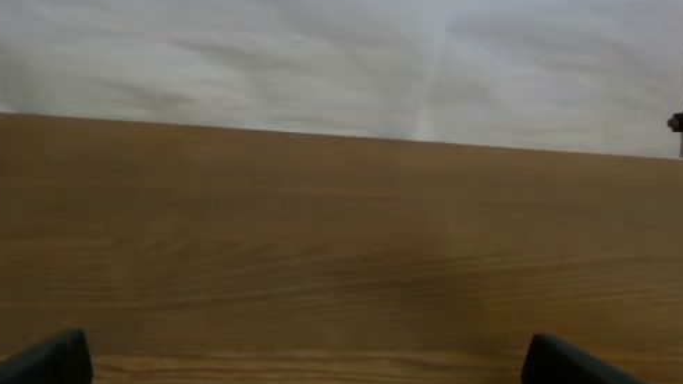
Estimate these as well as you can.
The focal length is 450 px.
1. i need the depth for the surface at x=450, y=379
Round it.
31 centimeters
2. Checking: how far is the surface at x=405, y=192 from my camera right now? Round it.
54 centimeters
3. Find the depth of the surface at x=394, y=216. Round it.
49 centimeters
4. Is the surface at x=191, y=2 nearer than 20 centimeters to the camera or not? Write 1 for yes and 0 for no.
0
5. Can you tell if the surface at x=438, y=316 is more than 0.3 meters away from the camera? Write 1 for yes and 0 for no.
1
